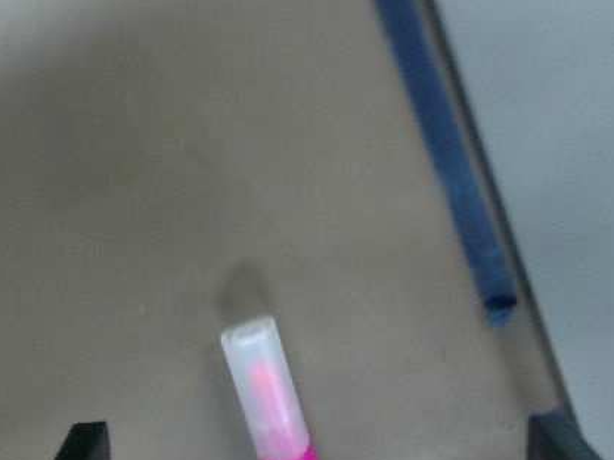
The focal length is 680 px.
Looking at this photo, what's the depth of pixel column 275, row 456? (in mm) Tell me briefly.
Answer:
In this image, the depth of pixel column 275, row 456 is roughly 190 millimeters.
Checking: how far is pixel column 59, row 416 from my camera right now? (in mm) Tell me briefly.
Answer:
Along the camera's viewing axis, pixel column 59, row 416 is 193 millimeters out.
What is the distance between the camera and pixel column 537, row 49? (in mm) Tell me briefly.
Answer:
Relative to the camera, pixel column 537, row 49 sits at a depth of 176 millimeters.
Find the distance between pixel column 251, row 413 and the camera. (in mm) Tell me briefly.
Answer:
Looking through the camera, pixel column 251, row 413 is about 189 millimeters away.
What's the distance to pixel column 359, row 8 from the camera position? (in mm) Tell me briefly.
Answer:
The range from the camera to pixel column 359, row 8 is 176 millimeters.
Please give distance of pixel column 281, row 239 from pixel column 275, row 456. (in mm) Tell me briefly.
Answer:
The distance from pixel column 281, row 239 to pixel column 275, row 456 is 59 millimeters.
